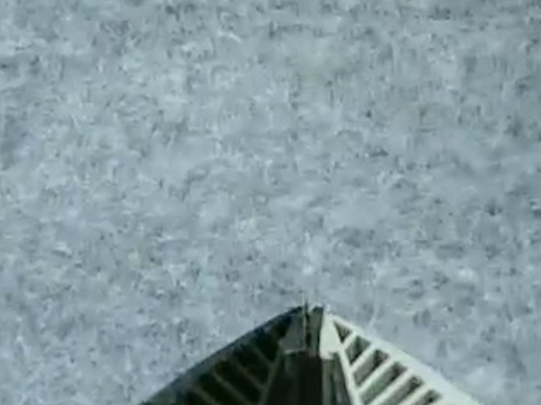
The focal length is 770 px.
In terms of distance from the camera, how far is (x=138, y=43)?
16.5 cm

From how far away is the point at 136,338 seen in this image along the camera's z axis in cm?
14.8

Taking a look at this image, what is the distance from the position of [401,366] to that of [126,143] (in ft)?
0.253

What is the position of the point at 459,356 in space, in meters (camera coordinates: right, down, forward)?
(0.033, 0.027, 0.134)

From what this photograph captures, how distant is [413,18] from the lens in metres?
0.153

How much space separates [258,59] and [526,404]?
0.275 feet

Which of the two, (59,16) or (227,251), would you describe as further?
(59,16)

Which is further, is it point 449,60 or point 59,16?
point 59,16

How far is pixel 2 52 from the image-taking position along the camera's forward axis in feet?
0.561

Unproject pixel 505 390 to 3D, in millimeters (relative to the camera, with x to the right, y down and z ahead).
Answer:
(41, 33, 131)

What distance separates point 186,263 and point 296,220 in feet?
0.074

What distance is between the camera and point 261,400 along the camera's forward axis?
107 mm

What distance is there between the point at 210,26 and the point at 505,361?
8.9cm

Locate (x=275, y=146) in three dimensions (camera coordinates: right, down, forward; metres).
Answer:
(0.001, -0.011, 0.151)

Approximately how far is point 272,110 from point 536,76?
0.169 feet

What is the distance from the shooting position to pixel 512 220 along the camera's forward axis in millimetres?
137

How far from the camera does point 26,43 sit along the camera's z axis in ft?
0.559

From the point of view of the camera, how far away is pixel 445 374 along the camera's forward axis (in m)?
0.133

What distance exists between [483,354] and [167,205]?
0.066 meters

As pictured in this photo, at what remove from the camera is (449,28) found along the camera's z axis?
15.1cm
